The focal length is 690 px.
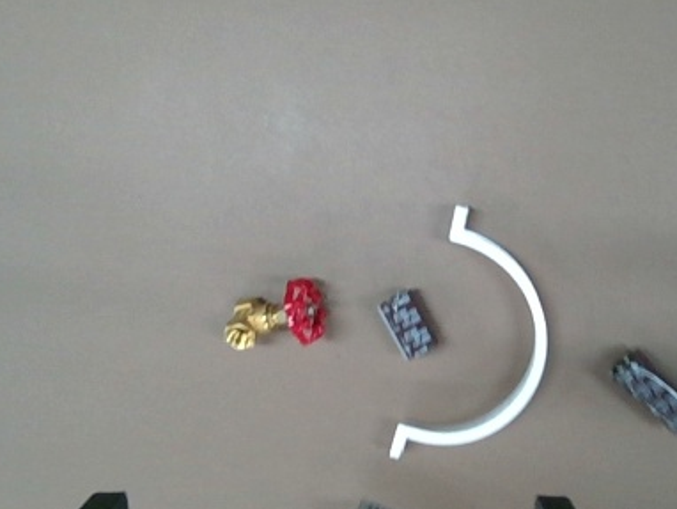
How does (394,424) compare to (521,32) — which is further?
(394,424)

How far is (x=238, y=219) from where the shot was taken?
0.56 meters

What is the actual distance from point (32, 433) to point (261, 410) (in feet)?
0.72

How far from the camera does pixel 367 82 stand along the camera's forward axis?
0.52m

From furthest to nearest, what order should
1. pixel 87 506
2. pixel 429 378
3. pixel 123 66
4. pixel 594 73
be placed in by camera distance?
pixel 123 66, pixel 429 378, pixel 594 73, pixel 87 506

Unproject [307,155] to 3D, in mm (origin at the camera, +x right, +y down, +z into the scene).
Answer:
(-24, -77, 540)

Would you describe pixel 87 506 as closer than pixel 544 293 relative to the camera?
Yes

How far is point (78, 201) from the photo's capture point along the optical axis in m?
0.59

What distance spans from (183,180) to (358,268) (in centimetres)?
16.1

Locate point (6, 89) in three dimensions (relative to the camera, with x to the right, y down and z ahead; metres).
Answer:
(-0.281, -0.139, 0.598)

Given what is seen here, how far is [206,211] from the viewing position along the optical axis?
0.56m

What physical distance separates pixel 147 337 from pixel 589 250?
364mm

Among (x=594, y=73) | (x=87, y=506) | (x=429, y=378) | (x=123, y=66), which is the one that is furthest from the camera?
(x=123, y=66)

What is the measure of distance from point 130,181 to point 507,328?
32.8 cm

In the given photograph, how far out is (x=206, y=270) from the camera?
1.866ft

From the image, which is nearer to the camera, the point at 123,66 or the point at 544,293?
the point at 544,293

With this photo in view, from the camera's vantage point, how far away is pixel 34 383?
61.7 cm

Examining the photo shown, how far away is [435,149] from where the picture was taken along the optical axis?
51.6 cm

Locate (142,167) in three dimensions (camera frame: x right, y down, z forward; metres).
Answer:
(-0.160, -0.071, 0.574)

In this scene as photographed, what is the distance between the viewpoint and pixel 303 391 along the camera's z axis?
1.830 ft

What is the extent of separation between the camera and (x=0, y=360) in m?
0.62

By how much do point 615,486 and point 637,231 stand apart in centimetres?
19.4

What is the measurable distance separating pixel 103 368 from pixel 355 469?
0.766ft
